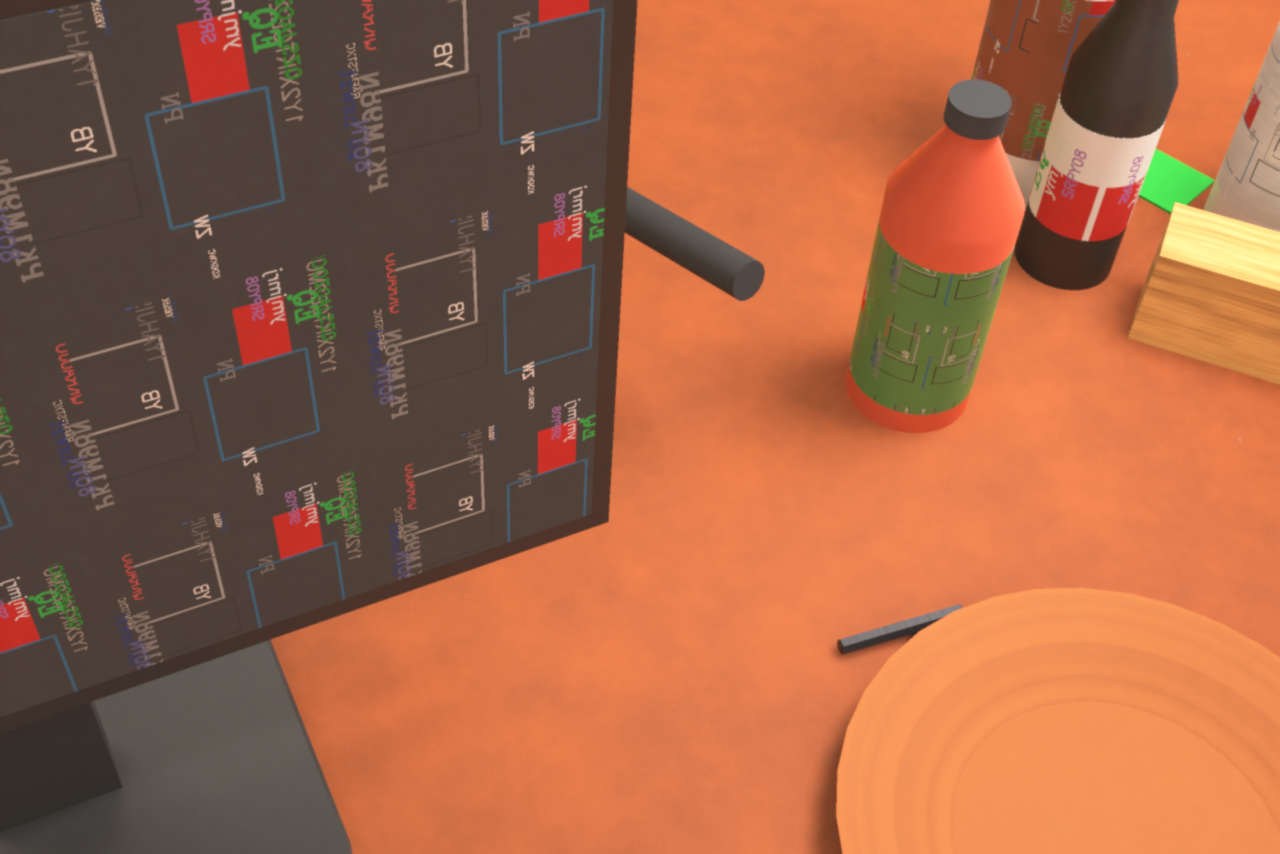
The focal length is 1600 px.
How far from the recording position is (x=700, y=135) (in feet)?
3.45

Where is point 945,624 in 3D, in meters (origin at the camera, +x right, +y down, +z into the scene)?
(0.148, 0.096, 0.774)

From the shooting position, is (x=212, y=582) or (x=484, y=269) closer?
(x=484, y=269)

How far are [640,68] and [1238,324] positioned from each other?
1.419 ft

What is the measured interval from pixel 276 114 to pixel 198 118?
24 mm

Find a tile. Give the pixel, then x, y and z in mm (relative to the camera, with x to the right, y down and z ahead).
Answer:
(1171, 182), at (346, -159, 1040)

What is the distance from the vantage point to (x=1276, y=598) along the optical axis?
82.1 cm

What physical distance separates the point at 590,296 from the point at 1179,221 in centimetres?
45.9

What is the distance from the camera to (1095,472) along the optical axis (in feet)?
2.86

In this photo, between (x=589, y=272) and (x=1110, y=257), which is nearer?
(x=589, y=272)

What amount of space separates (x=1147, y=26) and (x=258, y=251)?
536mm

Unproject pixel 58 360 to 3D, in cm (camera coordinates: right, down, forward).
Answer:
(-18.5, -2.1, 51.0)

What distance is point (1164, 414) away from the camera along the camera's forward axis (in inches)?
35.59

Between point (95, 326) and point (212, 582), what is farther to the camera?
point (212, 582)

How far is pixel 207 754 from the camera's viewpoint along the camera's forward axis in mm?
720

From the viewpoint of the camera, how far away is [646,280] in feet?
3.14

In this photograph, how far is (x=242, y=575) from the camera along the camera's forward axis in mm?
625

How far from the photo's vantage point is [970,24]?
1154 millimetres
